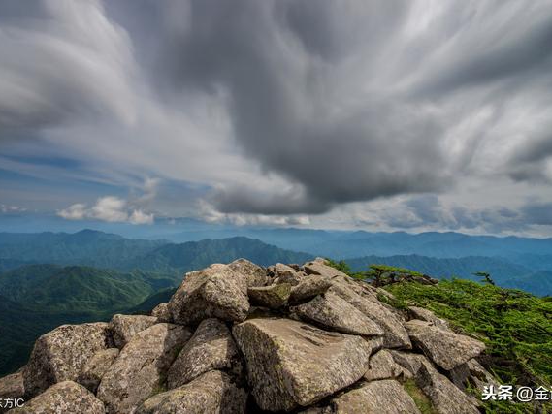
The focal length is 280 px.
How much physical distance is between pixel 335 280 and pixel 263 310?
558 centimetres

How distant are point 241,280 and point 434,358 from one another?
11724mm

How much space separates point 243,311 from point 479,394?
12.0m

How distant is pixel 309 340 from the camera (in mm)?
12892

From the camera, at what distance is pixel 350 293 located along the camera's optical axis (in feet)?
57.5

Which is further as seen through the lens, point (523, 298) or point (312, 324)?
point (523, 298)

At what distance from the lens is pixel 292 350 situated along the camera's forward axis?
11.2 metres

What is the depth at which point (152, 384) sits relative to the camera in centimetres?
1355

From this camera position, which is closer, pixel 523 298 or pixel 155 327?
pixel 155 327

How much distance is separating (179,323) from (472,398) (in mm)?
15742

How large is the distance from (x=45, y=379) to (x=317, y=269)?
17.6 meters

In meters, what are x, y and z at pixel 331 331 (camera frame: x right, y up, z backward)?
(2.83, -6.43, -14.10)

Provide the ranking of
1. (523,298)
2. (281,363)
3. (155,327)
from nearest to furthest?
1. (281,363)
2. (155,327)
3. (523,298)

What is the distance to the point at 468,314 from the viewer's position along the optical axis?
18.7 meters

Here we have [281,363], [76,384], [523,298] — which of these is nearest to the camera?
[281,363]

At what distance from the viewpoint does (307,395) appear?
9.67 metres

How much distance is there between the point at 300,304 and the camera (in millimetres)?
15523

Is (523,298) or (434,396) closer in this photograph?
(434,396)

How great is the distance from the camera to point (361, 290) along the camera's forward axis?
20436 millimetres

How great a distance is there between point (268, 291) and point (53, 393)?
32.8 feet

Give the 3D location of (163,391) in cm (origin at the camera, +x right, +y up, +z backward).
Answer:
(-528, -880, -1326)

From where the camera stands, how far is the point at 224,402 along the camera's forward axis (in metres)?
11.3

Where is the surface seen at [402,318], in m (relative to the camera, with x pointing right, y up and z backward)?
(8.37, -7.53, -18.23)
